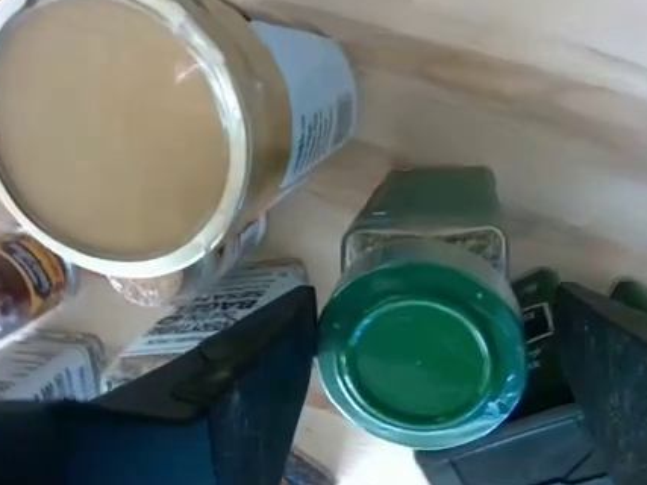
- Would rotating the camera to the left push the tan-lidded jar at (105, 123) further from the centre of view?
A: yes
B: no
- B
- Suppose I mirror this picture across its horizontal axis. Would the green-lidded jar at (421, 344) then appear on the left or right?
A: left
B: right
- B
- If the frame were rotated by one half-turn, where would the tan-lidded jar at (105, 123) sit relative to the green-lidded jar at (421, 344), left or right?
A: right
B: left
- A
